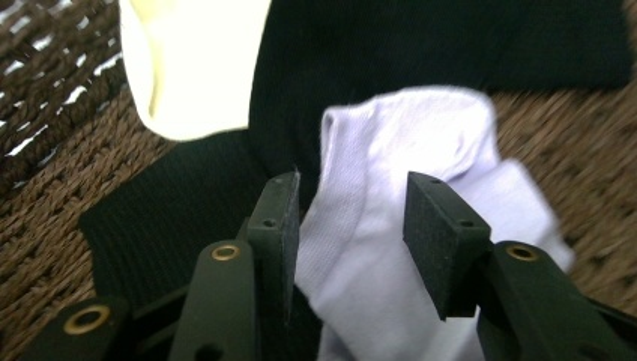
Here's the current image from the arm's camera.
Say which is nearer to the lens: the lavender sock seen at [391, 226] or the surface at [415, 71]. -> The lavender sock seen at [391, 226]
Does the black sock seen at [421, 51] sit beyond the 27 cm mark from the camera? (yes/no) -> No
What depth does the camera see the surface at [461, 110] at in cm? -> 12.1 cm
